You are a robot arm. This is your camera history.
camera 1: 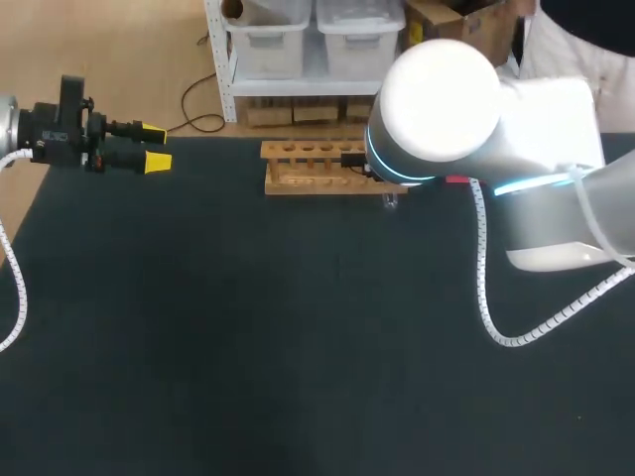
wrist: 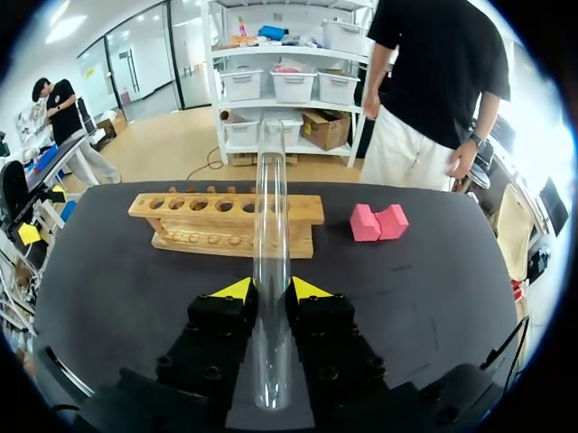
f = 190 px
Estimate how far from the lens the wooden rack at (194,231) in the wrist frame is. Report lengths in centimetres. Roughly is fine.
26

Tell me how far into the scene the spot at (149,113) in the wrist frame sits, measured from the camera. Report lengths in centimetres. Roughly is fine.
284

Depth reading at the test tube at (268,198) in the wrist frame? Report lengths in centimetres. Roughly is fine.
12

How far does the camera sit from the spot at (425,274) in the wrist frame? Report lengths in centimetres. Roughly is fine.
22

